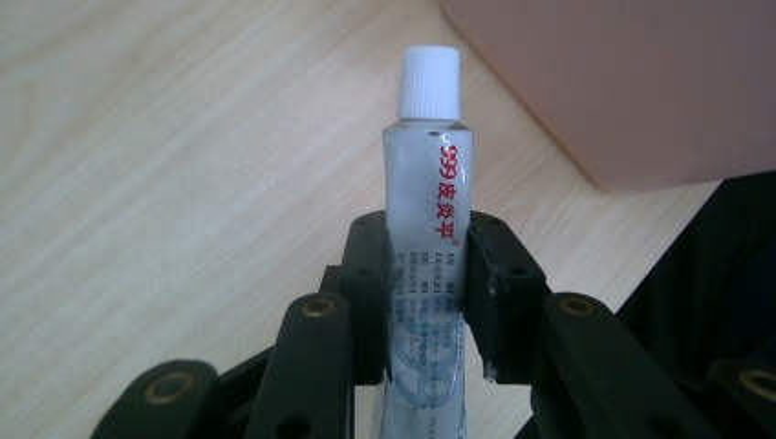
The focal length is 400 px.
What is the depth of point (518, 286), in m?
0.071
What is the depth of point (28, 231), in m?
0.154
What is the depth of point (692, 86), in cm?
12.8
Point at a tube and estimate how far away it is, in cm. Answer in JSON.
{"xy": [427, 141], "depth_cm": 8.2}
